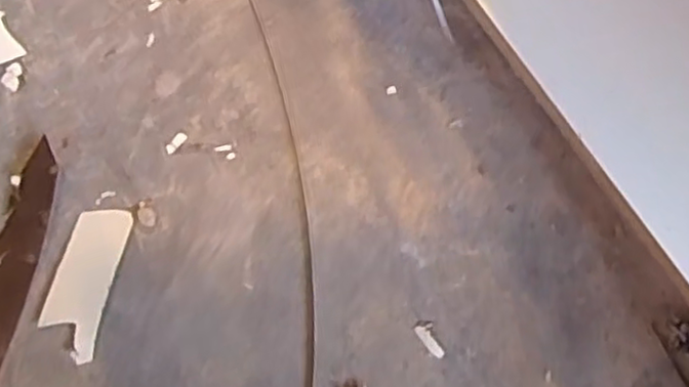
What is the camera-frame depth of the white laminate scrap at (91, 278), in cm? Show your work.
Opposite edges: (123, 210), (76, 364)
Real size across the line of sight ≈ 11.9 cm
Size in the image = sqrt((123 - 76)^2 + (364 - 210)^2) = 161 px
Focal length ≈ 710 px
Depth = focal length * real size / size in the image = 710 * 11.9 / 161 = 52.5 cm
